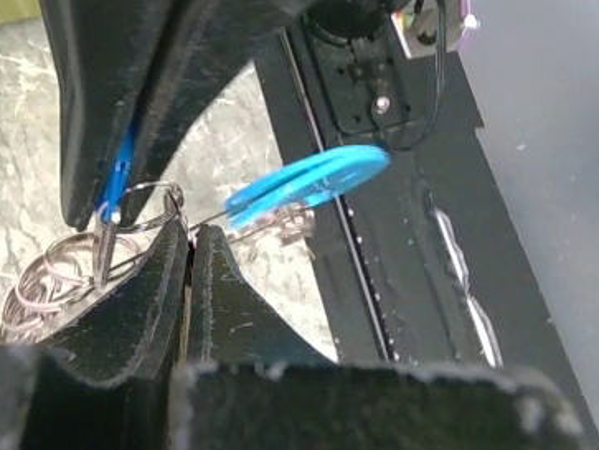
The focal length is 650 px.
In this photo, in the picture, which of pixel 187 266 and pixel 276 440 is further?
pixel 187 266

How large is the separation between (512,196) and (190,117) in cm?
42.3

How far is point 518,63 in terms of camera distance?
528 millimetres

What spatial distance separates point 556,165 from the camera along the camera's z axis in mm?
512

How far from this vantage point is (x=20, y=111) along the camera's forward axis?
453mm

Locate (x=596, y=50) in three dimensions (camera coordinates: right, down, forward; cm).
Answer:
(24.1, -14.4, 54.3)

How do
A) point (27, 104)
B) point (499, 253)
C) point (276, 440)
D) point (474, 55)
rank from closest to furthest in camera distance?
point (276, 440) < point (27, 104) < point (499, 253) < point (474, 55)

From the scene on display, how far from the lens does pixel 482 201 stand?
493mm

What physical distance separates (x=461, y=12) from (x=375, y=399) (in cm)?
53.9

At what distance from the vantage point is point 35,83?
18.09 inches

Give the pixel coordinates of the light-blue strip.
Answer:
(306, 183)

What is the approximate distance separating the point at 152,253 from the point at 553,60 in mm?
493

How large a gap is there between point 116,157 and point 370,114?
0.383 m

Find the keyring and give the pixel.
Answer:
(65,266)

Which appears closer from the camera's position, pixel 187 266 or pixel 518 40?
pixel 187 266

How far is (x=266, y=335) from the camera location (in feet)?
0.285

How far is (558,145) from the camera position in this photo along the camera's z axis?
516mm

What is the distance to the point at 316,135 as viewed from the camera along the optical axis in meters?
0.490

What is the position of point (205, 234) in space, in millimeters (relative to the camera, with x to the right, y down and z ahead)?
(-20, 2, 136)
